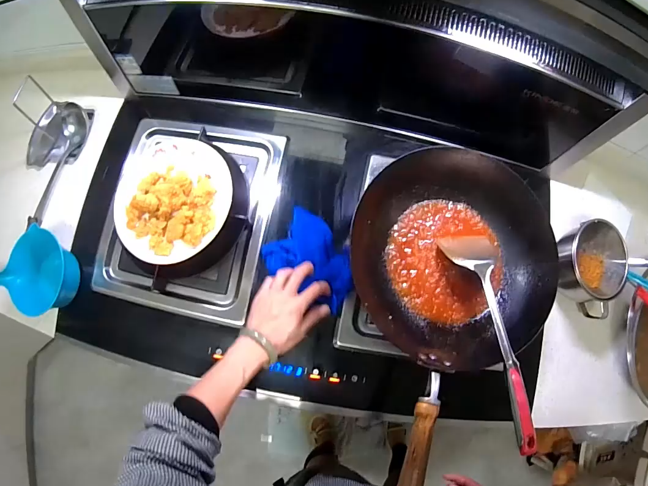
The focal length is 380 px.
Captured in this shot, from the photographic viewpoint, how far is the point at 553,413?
56.2cm

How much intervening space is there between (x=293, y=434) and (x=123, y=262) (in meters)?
0.968

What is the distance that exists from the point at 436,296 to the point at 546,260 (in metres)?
0.183

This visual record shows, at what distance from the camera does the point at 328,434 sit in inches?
49.32

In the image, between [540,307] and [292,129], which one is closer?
[540,307]

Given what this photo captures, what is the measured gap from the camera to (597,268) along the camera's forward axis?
0.549m

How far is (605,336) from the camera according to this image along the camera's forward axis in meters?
0.593

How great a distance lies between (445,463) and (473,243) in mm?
1146

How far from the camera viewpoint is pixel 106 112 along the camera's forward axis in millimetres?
660

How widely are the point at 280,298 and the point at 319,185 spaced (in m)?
0.210

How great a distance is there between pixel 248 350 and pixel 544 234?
0.467 meters

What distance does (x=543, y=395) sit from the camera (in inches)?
22.38

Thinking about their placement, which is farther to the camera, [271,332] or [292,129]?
[292,129]

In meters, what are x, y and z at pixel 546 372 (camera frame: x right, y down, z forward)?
(0.407, 0.239, 0.578)

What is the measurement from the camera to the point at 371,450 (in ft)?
3.933

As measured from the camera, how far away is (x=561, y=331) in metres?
0.596

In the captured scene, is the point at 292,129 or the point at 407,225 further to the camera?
the point at 292,129

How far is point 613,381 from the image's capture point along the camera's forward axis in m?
0.573

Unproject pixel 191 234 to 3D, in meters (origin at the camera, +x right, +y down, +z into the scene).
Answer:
(-0.201, -0.014, 0.547)

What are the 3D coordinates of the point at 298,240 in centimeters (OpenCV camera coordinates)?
(-4.0, -0.4, 60.6)

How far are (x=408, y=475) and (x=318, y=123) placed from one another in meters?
0.592
